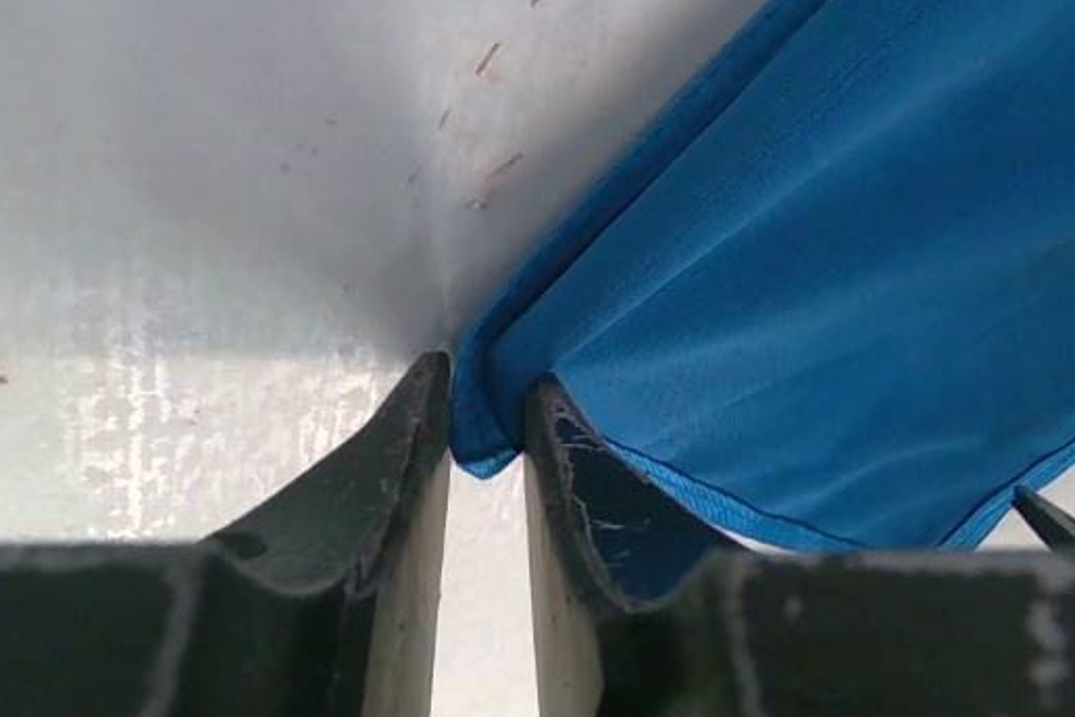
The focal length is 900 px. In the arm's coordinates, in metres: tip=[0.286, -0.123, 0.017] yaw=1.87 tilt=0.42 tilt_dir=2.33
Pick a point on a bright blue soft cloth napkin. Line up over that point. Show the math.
Bright blue soft cloth napkin: at (1003, 171)
Going straight down, the gripper lands at: (473, 363)
Error right in the image ≈ 0.110 m
Error up in the image ≈ 0.013 m
Image right, in the arm's axes = (cos(yaw), sin(yaw)) = (cos(1.87), sin(1.87)) = (-0.295, 0.956)
Image up, in the arm's axes = (-sin(yaw), cos(yaw)) = (-0.956, -0.295)
Move = error right × image right + error up × image up = 0.110 × (-0.295, 0.956) + 0.013 × (-0.956, -0.295) = (-0.045, 0.101) m
Goal = tip + move = (0.286, -0.123) + (-0.045, 0.101) = (0.241, -0.022) m
Length of the move = √((-0.045)² + 0.101²) = 0.111 m
Lined up already (within 0.02 m)? 0.111 ≥ 0.02, so no
